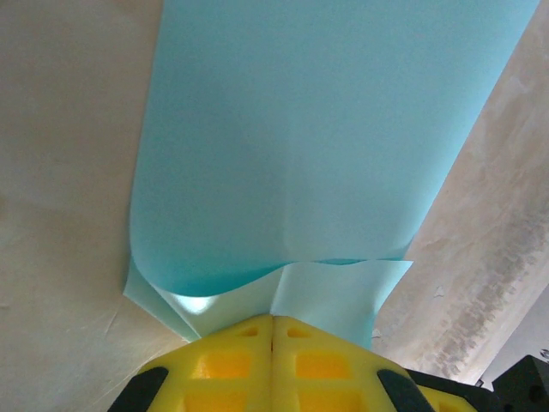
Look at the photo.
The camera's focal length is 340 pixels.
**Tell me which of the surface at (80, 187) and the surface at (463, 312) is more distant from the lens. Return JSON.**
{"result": "surface at (463, 312)"}

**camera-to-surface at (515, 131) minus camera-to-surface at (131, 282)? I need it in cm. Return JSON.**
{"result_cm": 7.5}

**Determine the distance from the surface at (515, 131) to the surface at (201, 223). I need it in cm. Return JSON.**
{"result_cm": 13.9}

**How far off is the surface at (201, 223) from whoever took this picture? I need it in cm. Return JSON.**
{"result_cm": 6.4}

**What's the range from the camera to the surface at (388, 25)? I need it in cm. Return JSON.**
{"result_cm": 6.8}

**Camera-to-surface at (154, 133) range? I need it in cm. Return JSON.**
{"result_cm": 5.1}

